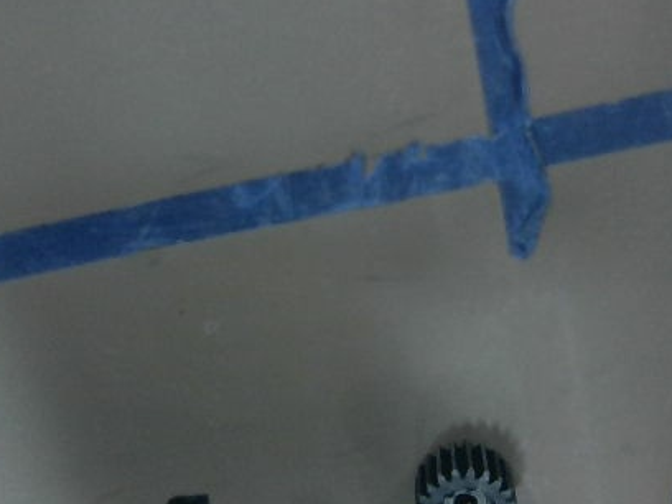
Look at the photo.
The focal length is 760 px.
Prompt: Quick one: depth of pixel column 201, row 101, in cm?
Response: approximately 15.1 cm

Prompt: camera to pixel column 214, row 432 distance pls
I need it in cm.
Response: approximately 17.3 cm

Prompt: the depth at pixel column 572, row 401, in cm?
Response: approximately 16.4 cm

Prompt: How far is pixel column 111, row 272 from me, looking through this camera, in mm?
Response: approximately 163 mm

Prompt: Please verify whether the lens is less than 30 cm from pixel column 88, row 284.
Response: yep

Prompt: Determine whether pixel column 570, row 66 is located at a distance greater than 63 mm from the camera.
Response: yep

